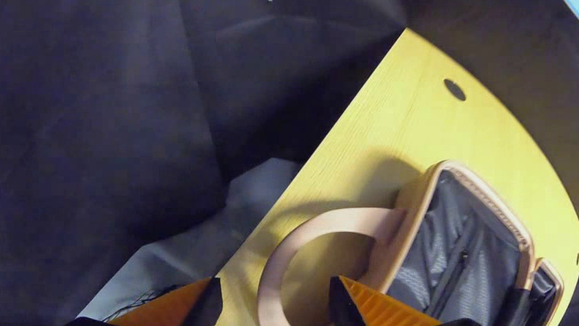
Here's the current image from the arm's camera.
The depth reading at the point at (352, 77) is fifty-seven centimetres.
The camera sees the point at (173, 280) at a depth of sixty-eight centimetres.
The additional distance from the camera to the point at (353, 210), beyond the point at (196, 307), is nine centimetres.
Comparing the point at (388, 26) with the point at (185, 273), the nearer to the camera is the point at (388, 26).
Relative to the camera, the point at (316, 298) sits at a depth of nineteen centimetres.
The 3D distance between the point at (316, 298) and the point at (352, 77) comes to fifty-five centimetres.
